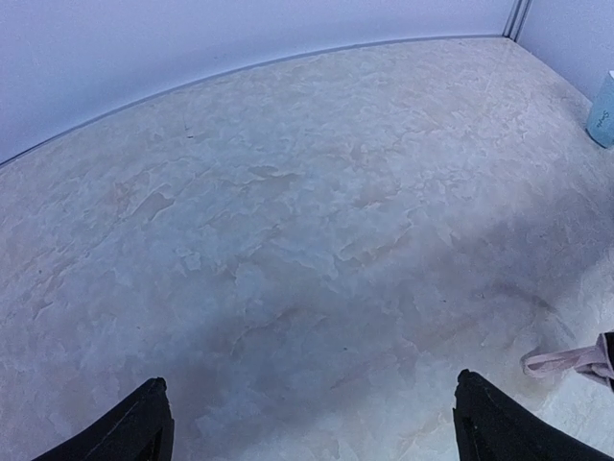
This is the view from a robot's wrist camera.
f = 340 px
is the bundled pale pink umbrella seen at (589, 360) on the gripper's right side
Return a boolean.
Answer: true
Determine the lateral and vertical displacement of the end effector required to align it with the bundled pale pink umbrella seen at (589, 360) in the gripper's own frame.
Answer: 24.6 centimetres right and 10.7 centimetres down
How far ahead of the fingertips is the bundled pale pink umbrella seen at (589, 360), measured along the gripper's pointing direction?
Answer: 7.5 centimetres
